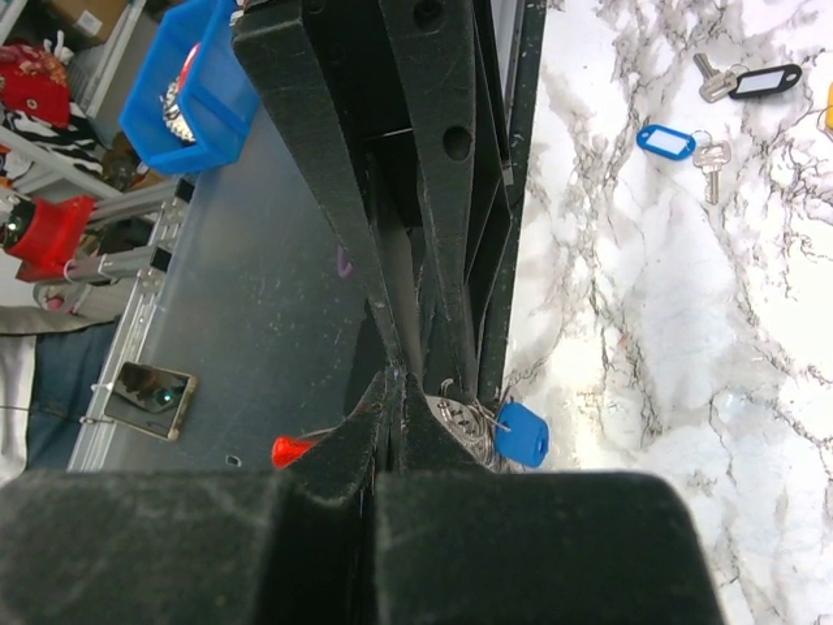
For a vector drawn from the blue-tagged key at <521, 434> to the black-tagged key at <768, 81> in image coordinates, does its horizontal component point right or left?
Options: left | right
right
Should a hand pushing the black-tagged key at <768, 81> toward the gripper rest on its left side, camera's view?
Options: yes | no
no
